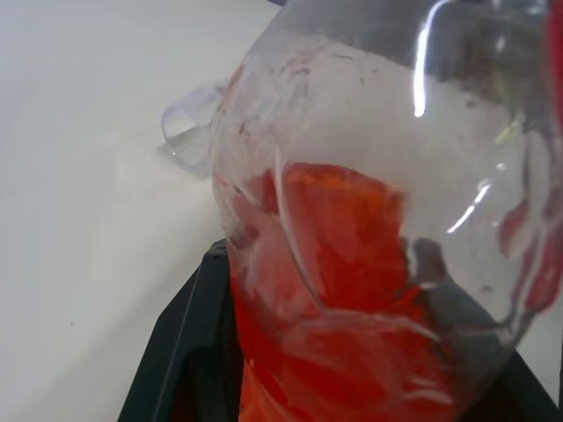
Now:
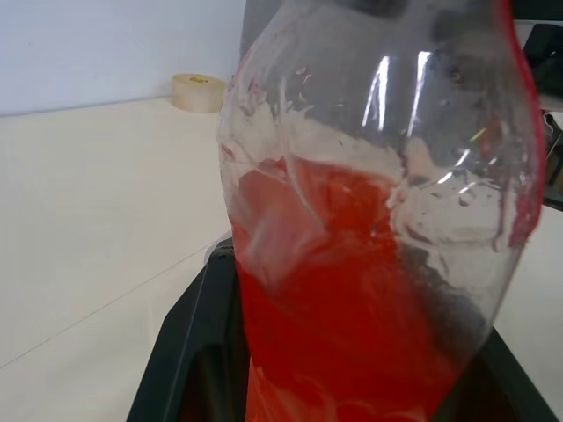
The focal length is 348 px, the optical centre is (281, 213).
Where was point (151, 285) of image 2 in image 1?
[125, 148]
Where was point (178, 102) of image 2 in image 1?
out of view
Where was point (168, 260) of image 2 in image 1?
[140, 130]
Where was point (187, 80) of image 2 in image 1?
out of view
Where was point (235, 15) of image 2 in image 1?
out of view
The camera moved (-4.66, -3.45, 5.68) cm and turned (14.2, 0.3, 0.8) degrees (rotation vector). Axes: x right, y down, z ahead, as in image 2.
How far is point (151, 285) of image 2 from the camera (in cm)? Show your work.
Same point in image 1: (125, 148)
Lens distortion: small
Without the rotation = (125, 148) rotated by (-14.2, -0.3, -0.8) degrees = (125, 237)
Disparity in y = 237 - 285 = -48 px
Pixels from centre = 237 - 213 = 24 px
Depth = (focal length · move down - pixels from centre · move ahead) / disparity = (348 · (-3.45) - 24 · 5.68) / (-48) = (-1200.6 - 136.32) / (-48) = -1336.92 / (-48) = 27.9 cm
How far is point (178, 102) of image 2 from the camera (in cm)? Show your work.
Same point in image 1: out of view, so can't triangulate
Estimated depth ≈ 63.8 cm
